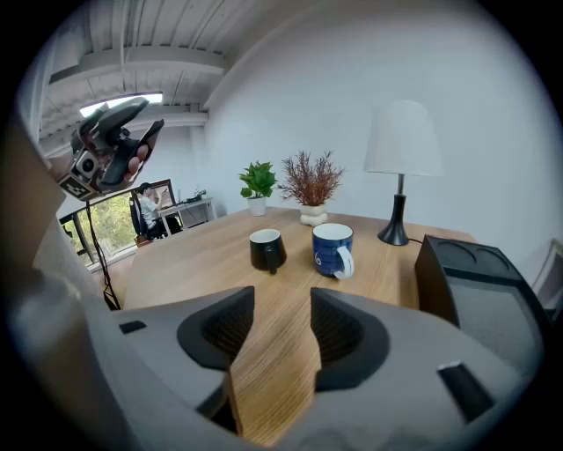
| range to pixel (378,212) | 80.7 centimetres |
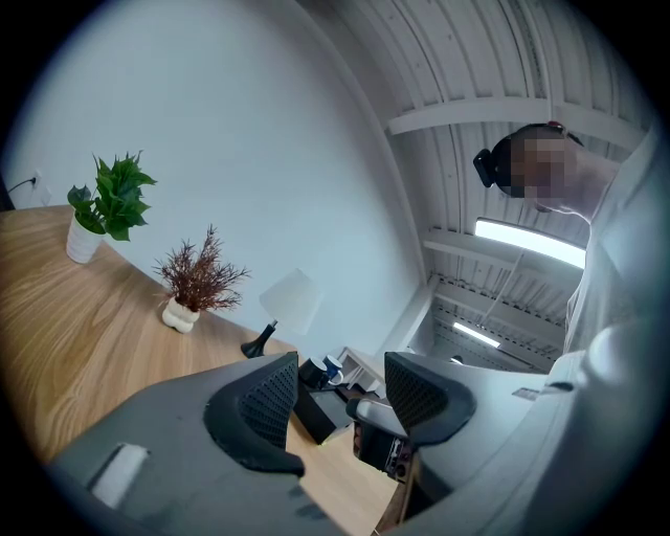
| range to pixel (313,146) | 100.6 centimetres |
